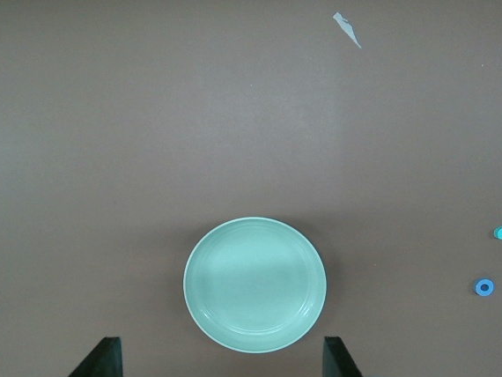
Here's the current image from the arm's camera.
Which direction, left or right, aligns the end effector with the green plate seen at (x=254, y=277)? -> right
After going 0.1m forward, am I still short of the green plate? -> Yep
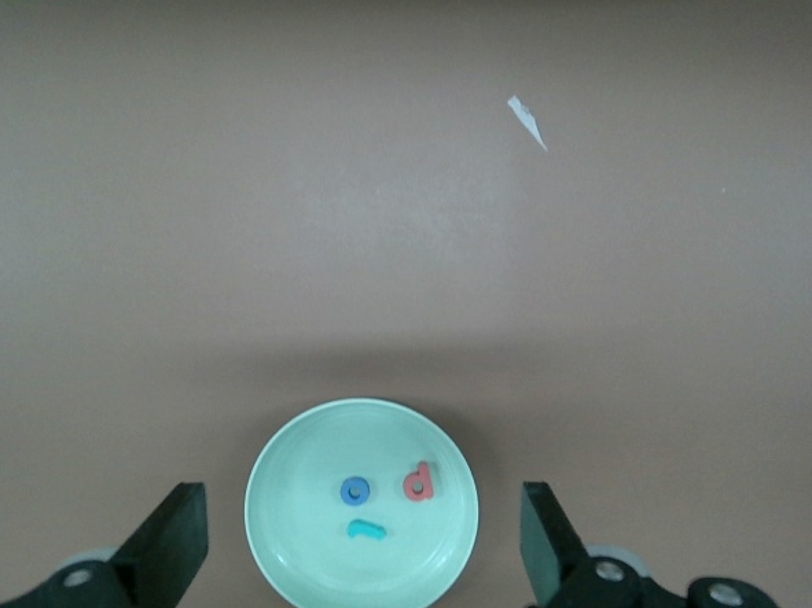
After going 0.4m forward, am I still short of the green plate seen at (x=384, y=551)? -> Nope
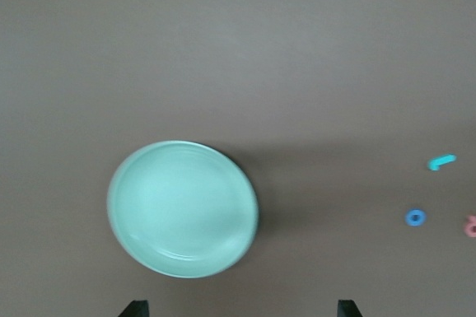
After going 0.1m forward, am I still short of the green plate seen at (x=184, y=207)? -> Yep
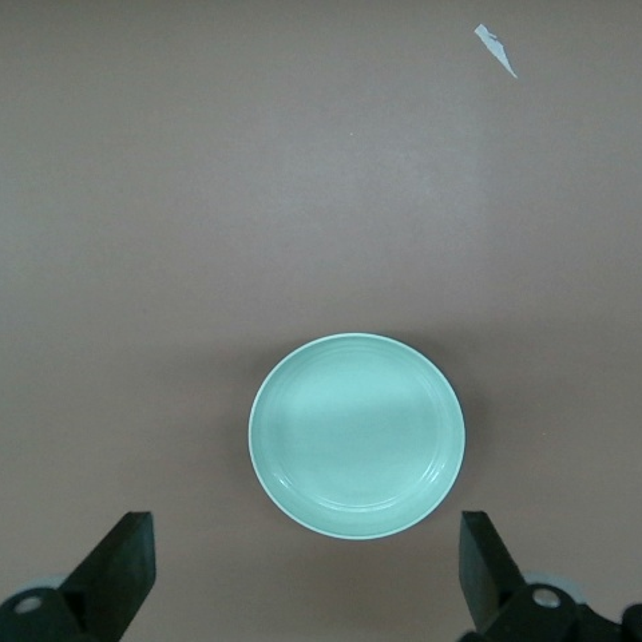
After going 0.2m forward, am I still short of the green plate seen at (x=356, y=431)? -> Yep
